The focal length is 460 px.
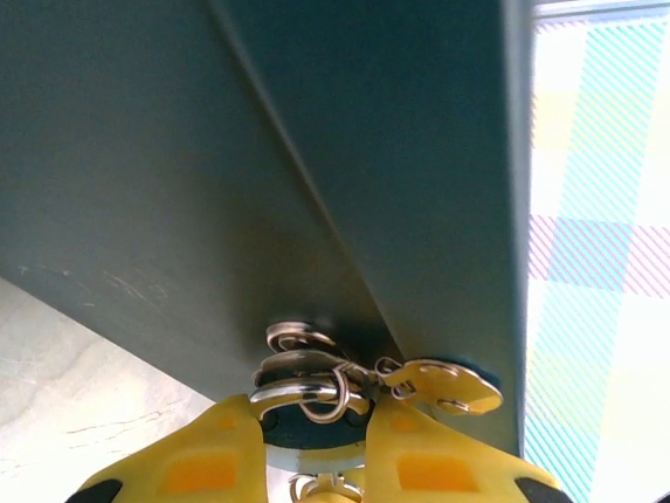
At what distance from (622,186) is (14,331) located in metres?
0.67

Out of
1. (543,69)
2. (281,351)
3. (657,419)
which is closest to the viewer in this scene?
(281,351)

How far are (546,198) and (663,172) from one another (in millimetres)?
132

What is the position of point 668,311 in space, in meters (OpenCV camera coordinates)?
(0.393, 0.071, 0.556)

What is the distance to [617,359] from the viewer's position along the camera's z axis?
56.8 cm

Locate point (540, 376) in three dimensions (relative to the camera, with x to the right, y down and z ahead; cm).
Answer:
(26.4, 16.0, 59.9)

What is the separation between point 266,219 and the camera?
0.06 m

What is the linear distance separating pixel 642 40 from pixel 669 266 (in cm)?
29.9

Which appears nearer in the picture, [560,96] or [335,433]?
[335,433]

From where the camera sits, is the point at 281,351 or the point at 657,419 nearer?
the point at 281,351

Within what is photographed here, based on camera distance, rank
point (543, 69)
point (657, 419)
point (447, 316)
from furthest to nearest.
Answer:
1. point (543, 69)
2. point (657, 419)
3. point (447, 316)

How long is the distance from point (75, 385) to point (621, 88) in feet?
2.35

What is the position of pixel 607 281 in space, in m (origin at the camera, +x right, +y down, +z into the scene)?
(0.341, 0.037, 0.587)

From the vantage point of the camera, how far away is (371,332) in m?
0.08

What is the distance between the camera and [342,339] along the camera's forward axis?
0.08 metres

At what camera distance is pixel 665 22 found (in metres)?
0.61

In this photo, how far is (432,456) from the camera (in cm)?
7.1

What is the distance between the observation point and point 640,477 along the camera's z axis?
21.22 inches

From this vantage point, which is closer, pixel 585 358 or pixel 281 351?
pixel 281 351

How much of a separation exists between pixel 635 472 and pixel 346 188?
2.157ft

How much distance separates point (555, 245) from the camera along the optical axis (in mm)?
619

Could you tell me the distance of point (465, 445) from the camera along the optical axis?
7.3cm

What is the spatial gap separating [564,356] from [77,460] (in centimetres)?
60.1
